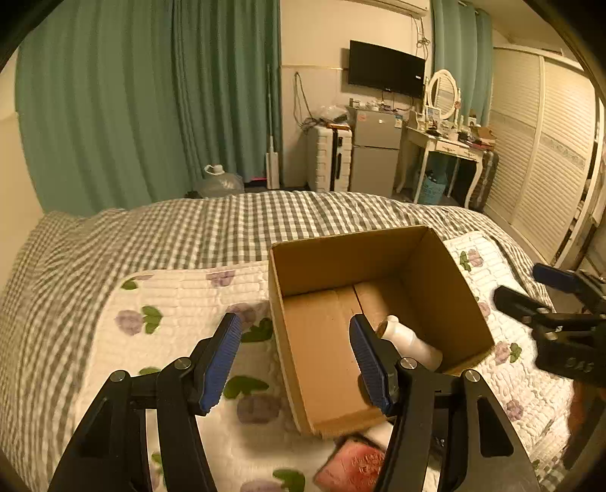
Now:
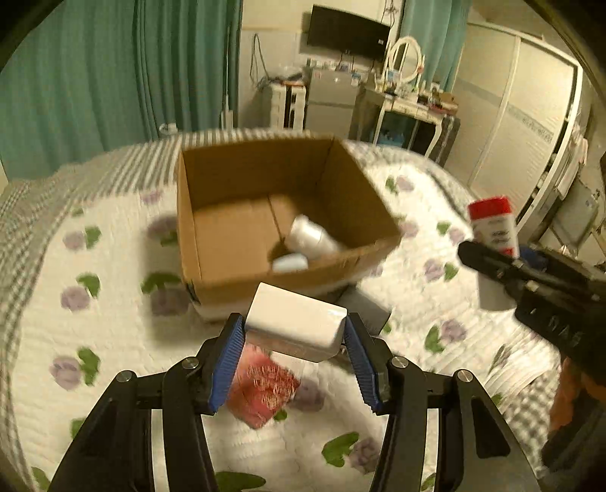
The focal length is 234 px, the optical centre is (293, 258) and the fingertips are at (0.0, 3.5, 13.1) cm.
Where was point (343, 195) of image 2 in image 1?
[433, 290]
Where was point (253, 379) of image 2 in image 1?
[358, 467]
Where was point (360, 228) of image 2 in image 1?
[449, 326]
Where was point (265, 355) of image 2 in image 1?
[367, 446]
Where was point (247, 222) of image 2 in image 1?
[336, 319]
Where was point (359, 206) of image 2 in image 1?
[449, 302]
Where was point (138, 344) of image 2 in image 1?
[226, 454]
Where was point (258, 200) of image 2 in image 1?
[343, 289]
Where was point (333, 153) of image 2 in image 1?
[425, 242]
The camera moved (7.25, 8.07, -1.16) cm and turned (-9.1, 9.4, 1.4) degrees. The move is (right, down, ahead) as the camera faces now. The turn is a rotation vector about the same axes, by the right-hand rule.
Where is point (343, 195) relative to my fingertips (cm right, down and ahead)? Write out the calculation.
Match in image 1: (433, 290)
Lens distortion: too large to triangulate
Estimated depth: about 31.1 cm
Right of the camera: about 6.9 cm
Down from the camera: about -8.8 cm
Offset = (right, down, depth) - fingertips = (6.9, -8.8, 31.1) - (0.0, 3.5, 13.1) = (6.9, -12.3, 18.0) cm
Would closing now pinch that exact spot? no
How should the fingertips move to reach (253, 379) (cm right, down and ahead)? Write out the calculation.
Match in image 1: (358, 467)
Lens distortion: too large to triangulate
Estimated depth: about 20.1 cm
Right of the camera: about -3.9 cm
Down from the camera: about 11.6 cm
Offset = (right, down, depth) - fingertips = (-3.9, 11.6, 20.1) - (0.0, 3.5, 13.1) = (-3.9, 8.1, 7.0) cm
Would closing now pinch that exact spot? no
